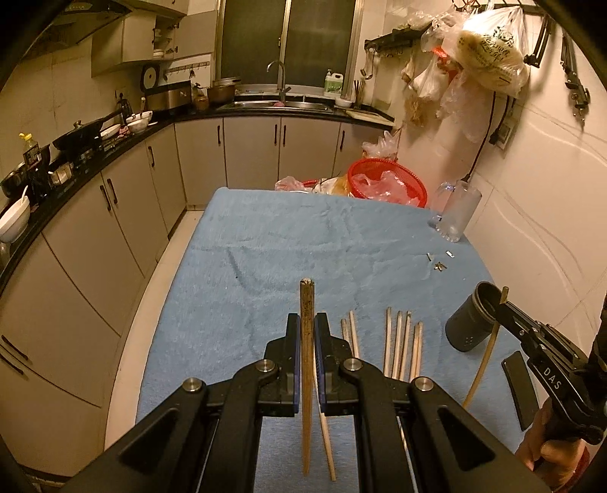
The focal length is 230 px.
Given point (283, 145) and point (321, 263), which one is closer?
point (321, 263)

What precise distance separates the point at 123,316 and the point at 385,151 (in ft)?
5.436

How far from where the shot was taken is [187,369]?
254 mm

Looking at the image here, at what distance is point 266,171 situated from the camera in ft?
4.899

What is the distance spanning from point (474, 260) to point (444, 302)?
21.9 centimetres

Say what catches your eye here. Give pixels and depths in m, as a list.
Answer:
- blue cloth [266,266]: 0.401 m
- red basket [387,182]: 0.764 m

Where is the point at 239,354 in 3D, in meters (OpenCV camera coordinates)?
(-0.085, 0.124, 0.284)

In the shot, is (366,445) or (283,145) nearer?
(366,445)

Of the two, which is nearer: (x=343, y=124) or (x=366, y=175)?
(x=366, y=175)

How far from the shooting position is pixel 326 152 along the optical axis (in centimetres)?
139.3

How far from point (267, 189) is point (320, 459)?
1605mm

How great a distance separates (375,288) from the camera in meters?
0.392

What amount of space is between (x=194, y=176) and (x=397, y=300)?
1.612m

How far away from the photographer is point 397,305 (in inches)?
14.59

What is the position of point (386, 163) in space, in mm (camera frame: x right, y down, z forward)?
(369, -432, 927)

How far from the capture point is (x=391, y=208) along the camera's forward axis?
59.8 centimetres

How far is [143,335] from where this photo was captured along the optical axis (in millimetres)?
948

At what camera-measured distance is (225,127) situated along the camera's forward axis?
1.245 m
